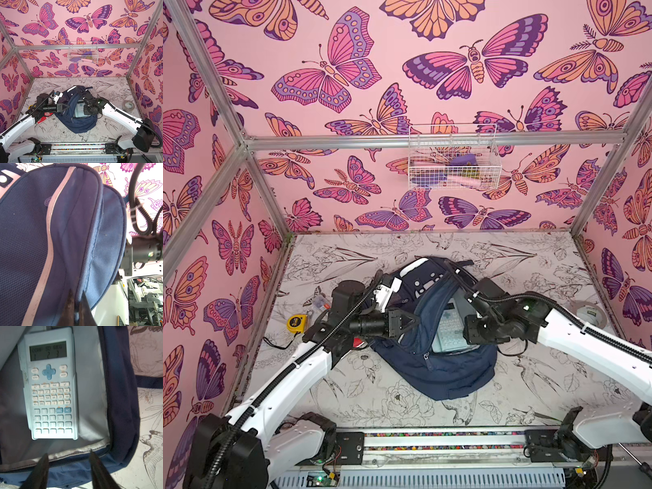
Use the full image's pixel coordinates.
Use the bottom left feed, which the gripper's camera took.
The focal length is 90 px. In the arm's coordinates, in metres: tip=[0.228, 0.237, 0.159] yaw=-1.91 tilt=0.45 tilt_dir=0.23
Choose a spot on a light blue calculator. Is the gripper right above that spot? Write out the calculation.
Light blue calculator: at (52, 393)
Where the gripper would land: (75, 437)
Offset right in the picture ≈ -0.038 m
Offset up in the picture ≈ 0.062 m
Picture right, in the arm's axes = (cos(yaw), sin(yaw)) = (cos(-1.91), sin(-1.91)) = (-0.333, -0.943)
Picture up, in the arm's axes = (-sin(yaw), cos(yaw)) = (0.943, -0.333)
Move = offset right × picture right + offset up × picture up = -0.038 × (-0.333, -0.943) + 0.062 × (0.943, -0.333) = (0.071, 0.015) m
New position = tip + move = (0.228, 0.237) + (0.071, 0.015) = (0.299, 0.252) m
Length of the move = √(0.071² + 0.015²) = 0.073 m
Lined up (within 0.02 m)? 0.073 ≥ 0.02, so no
